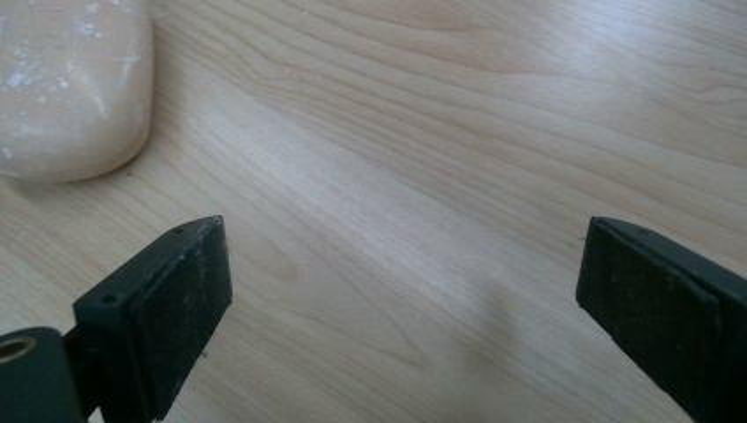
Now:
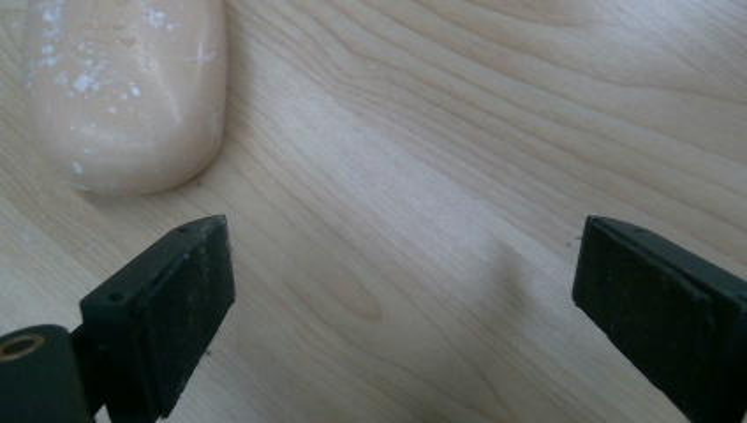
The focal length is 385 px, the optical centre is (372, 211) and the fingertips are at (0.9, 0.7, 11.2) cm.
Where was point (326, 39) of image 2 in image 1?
[246, 51]
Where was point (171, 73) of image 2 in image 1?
[98, 70]
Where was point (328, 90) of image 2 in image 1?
[247, 91]
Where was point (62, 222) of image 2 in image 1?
out of view
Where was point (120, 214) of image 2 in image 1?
[53, 204]
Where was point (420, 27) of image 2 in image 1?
[327, 37]
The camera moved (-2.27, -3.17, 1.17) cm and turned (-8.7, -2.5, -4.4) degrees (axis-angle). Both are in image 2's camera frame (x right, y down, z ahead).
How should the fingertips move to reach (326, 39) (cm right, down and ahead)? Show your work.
Match in image 1: (246, 51)
Lens distortion: small
Without the rotation = (246, 51) rotated by (8.7, 2.5, 4.4) degrees = (271, -30)
Parallax in y = -30 − 39 = -69 px
Pixels from centre = -30 − 211 = -241 px
Depth = (focal length × move down − pixels from centre × move ahead) ÷ parallax = (385 × (-3.17) − (-241) × 1.17) ÷ (-69) = (-1220.45 − (-281.97)) ÷ (-69) = -938.48 ÷ (-69) = 13.6 cm
Right of the camera = (x − centre x) × depth ÷ focal length = (326 − 372) × 13.6 ÷ 385 = -1.6 cm
Down from the camera = (y − centre y) × depth ÷ focal length = (39 − 211) × 13.6 ÷ 385 = -6.1 cm
Offset = (right, down, depth) − fingertips = (-1.6, -6.1, 13.6) − (0.9, 0.7, 11.2) = (-2.5, -6.8, 2.4) cm
If I closed now, would that point be between the fingertips? no
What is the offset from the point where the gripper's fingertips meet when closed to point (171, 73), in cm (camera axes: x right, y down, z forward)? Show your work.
Match in image 1: (98, 70)
Lens distortion: small
Without the rotation = (98, 70) rotated by (8.7, 2.5, 4.4) degrees = (118, -17)
Parallax in y = -17 − 73 = -90 px
Pixels from centre = -17 − 211 = -228 px
Depth = (focal length × move down − pixels from centre × move ahead) ÷ parallax = (385 × (-3.17) − (-228) × 1.17) ÷ (-90) = (-1220.45 − (-266.76)) ÷ (-90) = -953.69 ÷ (-90) = 10.6 cm
Right of the camera = (x − centre x) × depth ÷ focal length = (171 − 372) × 10.6 ÷ 385 = -5.5 cm
Down from the camera = (y − centre y) × depth ÷ focal length = (73 − 211) × 10.6 ÷ 385 = -3.8 cm
Offset = (right, down, depth) − fingertips = (-5.5, -3.8, 10.6) − (0.9, 0.7, 11.2) = (-6.4, -4.5, -0.6) cm
If I closed now, would that point be between the fingertips? no
